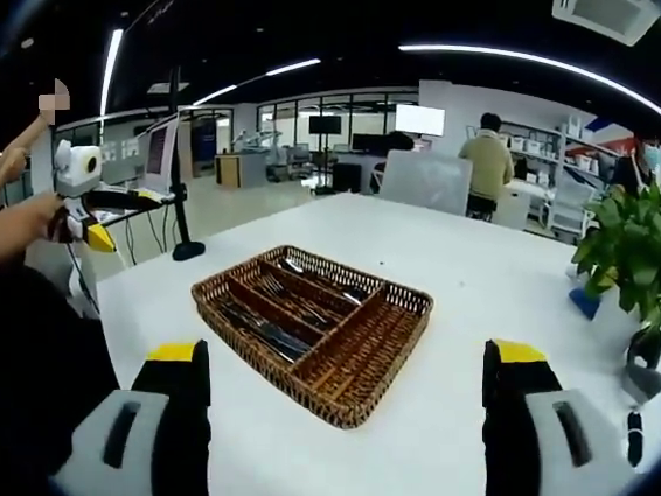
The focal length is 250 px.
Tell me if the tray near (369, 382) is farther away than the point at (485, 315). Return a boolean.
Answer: false
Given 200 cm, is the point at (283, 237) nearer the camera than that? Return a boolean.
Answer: true
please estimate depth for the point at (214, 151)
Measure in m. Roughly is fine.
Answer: About 5.75 m from the camera.
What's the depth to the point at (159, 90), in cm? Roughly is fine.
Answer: 373 cm or so.
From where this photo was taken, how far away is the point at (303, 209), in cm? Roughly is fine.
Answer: The point at (303, 209) sits about 102 cm away.
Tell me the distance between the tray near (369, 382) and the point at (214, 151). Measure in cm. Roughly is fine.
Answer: 689 cm or so.
